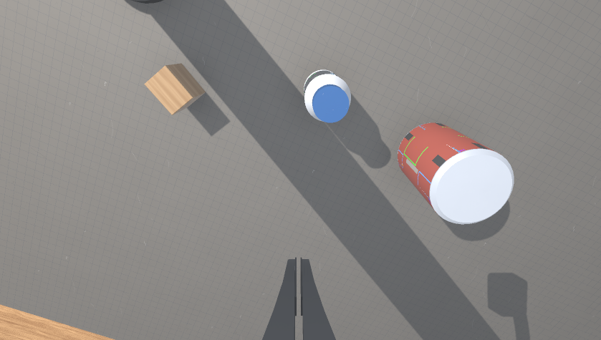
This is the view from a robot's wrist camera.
the can located at [455, 173] z-depth = 274 millimeters
3D dist the point at [476, 51] to the bottle located at [327, 96] = 200 millimeters
nearest to cam (the block located at [175, 87]|the bottle located at [327, 96]) = The bottle
depth reading for the point at [372, 225] = 420 millimeters
the point at [376, 311] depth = 472 millimeters
the point at [64, 270] distance from lens = 445 millimeters
depth reading for the point at [236, 206] = 409 millimeters
range offset the point at [61, 227] behind the point at [476, 51] = 79 millimeters
